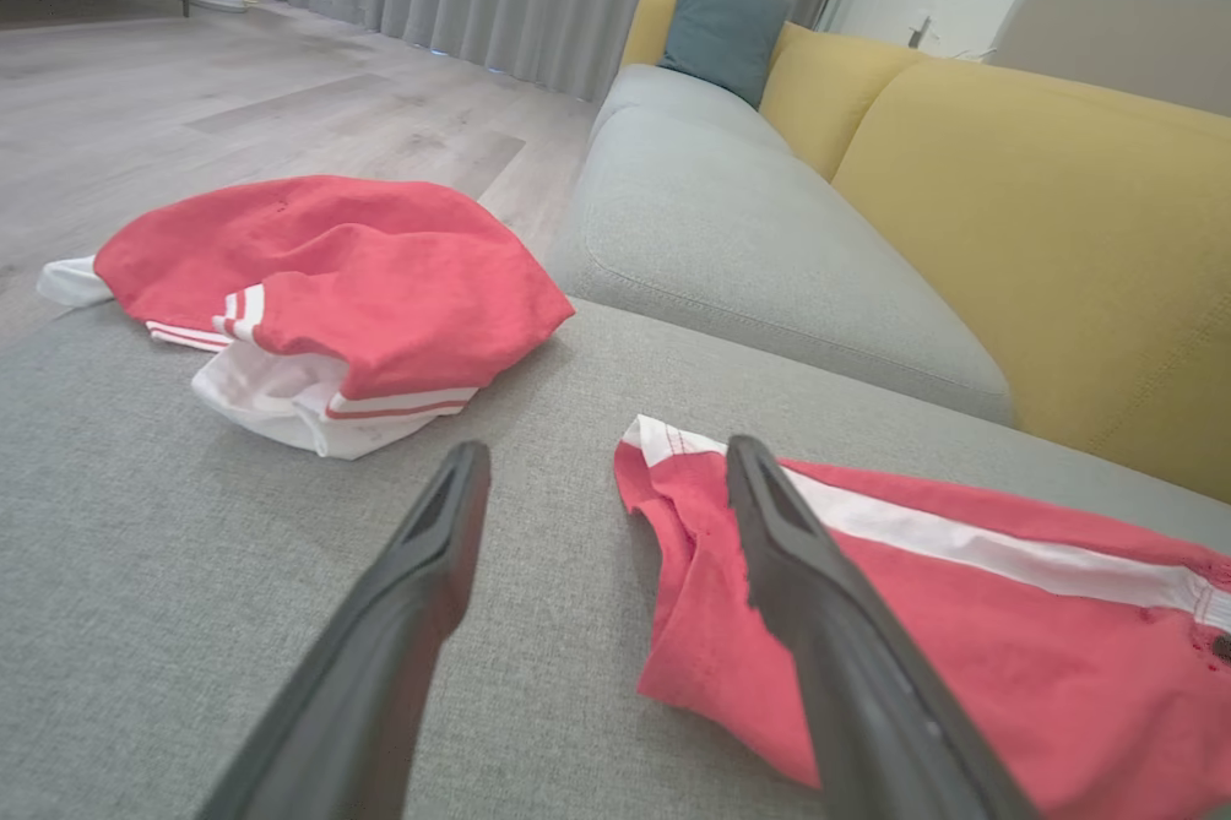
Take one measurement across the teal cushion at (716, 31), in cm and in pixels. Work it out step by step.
Physical span ~ 43.6 cm
Opposite edges: (674, 13), (771, 54)
Span in the image = sqrt((771 - 674)**2 + (54 - 13)**2) = 105 px
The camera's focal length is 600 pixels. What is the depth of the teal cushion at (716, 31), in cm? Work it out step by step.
Depth = focal length * physical span / span in the image = 600 * 43.6 / 105 = 249.1 cm
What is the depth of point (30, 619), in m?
0.171
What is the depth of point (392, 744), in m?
0.064
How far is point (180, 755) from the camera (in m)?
0.156
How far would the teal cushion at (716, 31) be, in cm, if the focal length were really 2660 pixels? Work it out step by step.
Depth = focal length * physical span / span in the image = 2660 * 43.6 / 105 = 1104.5 cm
